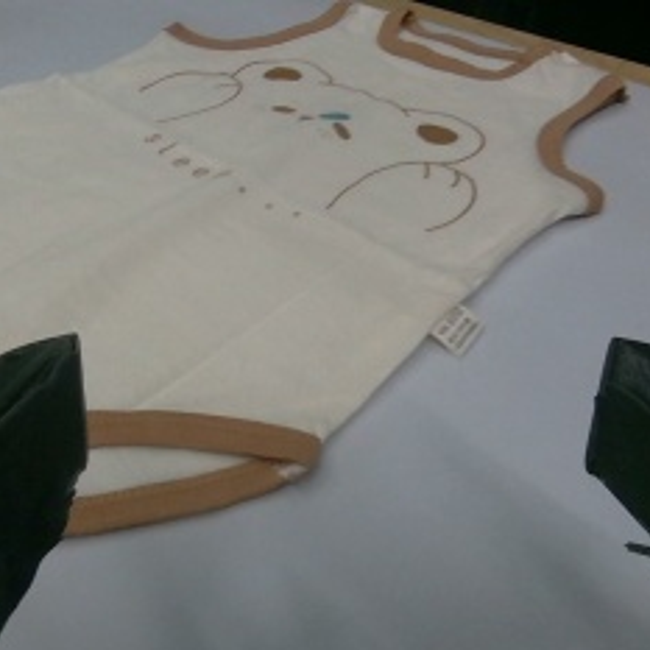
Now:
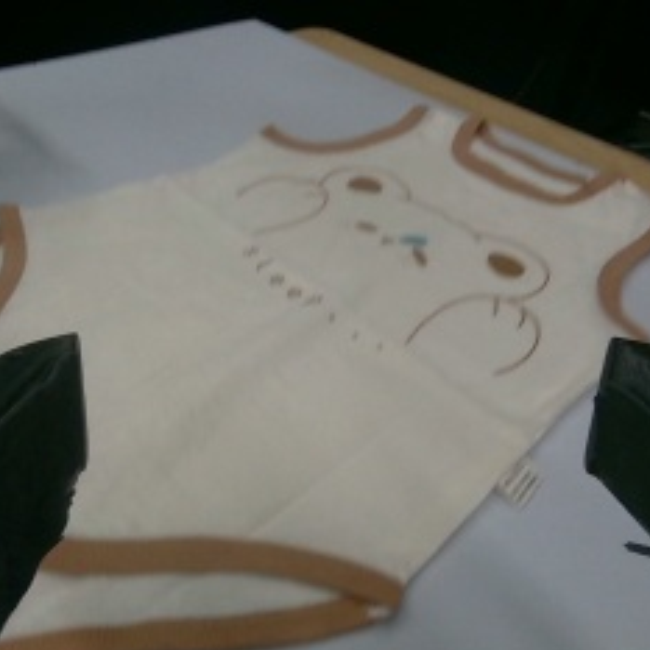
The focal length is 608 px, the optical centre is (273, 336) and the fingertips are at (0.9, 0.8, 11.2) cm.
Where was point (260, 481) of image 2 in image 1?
[152, 351]
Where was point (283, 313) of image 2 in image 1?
[187, 191]
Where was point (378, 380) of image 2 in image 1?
[293, 244]
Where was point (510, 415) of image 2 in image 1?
[445, 266]
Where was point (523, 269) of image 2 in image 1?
[456, 136]
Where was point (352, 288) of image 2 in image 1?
[267, 164]
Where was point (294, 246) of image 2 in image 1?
[202, 131]
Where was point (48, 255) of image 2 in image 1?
out of view
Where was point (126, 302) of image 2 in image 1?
[5, 192]
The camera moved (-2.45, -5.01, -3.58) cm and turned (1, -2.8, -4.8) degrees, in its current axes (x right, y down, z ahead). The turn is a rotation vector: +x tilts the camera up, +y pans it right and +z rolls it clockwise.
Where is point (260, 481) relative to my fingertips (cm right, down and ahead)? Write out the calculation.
Match in image 1: (152, 351)
Lens distortion: small
With the camera's turn undone = (152, 351) rotated by (-1, 2.8, 4.8) degrees = (181, 353)
Shift in y = 353 - 481 = -128 px
Pixels from centre = 353 - 336 = 17 px
Depth = (focal length * move down - pixels from centre * move ahead) / shift = (608 * (-5.01) - 17 * (-3.58)) / (-128) = (-3046.08 - (-60.86)) / (-128) = -2985.22 / (-128) = 23.3 cm
Right of the camera = (x - centre x) * depth / focal length = (260 - 273) * 23.3 / 608 = -0.5 cm
Down from the camera = (y - centre y) * depth / focal length = (481 - 336) * 23.3 / 608 = 5.6 cm
From the fingertips = (right, down, depth) - fingertips = (-0.5, 5.6, 23.3) - (0.9, 0.8, 11.2) = (-1.4, 4.8, 12.1) cm
Between the fingers? no
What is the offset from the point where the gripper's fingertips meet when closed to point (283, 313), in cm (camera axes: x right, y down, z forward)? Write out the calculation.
Match in image 1: (187, 191)
Lens distortion: small
With the camera's turn undone = (187, 191) rotated by (-1, 2.8, 4.8) degrees = (229, 198)
Shift in y = 198 - 313 = -115 px
Pixels from centre = 198 - 336 = -138 px
Depth = (focal length * move down - pixels from centre * move ahead) / shift = (608 * (-5.01) - (-138) * (-3.58)) / (-115) = (-3046.08 - 494.04) / (-115) = -3540.12 / (-115) = 30.8 cm
Right of the camera = (x - centre x) * depth / focal length = (283 - 273) * 30.8 / 608 = 0.5 cm
Down from the camera = (y - centre y) * depth / focal length = (313 - 336) * 30.8 / 608 = -1.2 cm
From the fingertips = (right, down, depth) - fingertips = (0.5, -1.2, 30.8) - (0.9, 0.8, 11.2) = (-0.4, -2.0, 19.6) cm
Between the fingers? no
